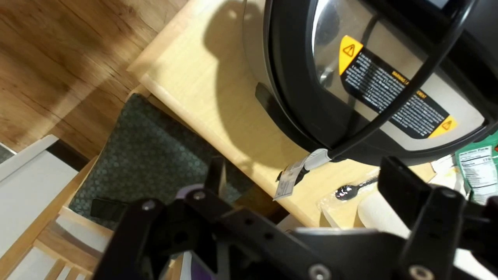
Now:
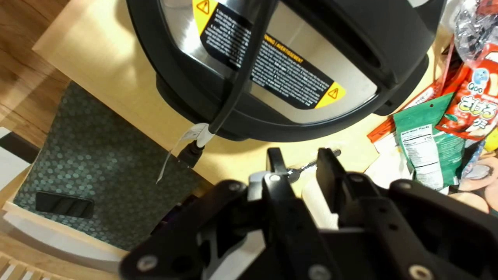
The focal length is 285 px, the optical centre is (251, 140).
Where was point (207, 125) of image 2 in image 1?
[325, 150]
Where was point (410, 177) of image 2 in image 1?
[466, 197]
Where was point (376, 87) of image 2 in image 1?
[483, 119]
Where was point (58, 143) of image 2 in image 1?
[116, 153]
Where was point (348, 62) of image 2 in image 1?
[464, 97]
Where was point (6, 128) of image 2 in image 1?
[55, 136]
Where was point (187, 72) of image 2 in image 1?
[323, 106]
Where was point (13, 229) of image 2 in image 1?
[65, 232]
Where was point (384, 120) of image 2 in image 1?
hidden
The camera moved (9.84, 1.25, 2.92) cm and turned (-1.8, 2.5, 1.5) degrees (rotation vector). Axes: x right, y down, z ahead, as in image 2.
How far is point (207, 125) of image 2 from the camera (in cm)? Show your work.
Match in image 1: (325, 150)
Lens distortion: small
Corrected for the turn = (325, 150) rotated by (1.8, -2.5, -1.5) degrees = (312, 139)
Shift in x = 312 − 207 = 105 px
Pixels from centre = 312 − 251 = 61 px
Depth = (focal length × move right − pixels from centre × move ahead) ÷ shift = (285 × 9.84 − 61 × 2.92) ÷ 105 = (2804.4 − 178.12) ÷ 105 = 2626.28 ÷ 105 = 25.0 cm
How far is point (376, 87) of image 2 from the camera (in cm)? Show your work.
Match in image 1: (483, 119)
Lens distortion: small
Corrected for the turn = (483, 119) rotated by (1.8, -2.5, -1.5) degrees = (463, 105)
Shift in x = 463 − 376 = 87 px
Pixels from centre = 463 − 251 = 212 px
Depth = (focal length × move right − pixels from centre × move ahead) ÷ shift = (285 × 9.84 − 212 × 2.92) ÷ 87 = (2804.4 − 619.04) ÷ 87 = 2185.36 ÷ 87 = 25.1 cm
